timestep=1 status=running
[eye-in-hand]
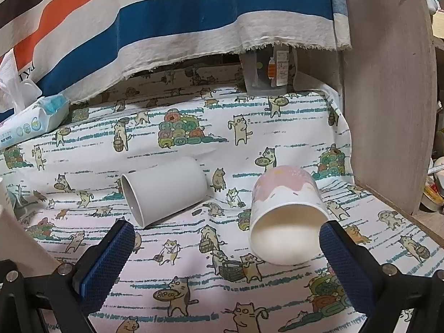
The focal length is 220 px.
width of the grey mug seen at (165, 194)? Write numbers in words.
three inches
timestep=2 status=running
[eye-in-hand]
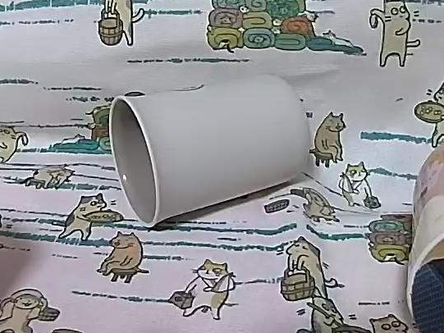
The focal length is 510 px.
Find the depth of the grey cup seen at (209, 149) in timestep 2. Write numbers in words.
eleven inches
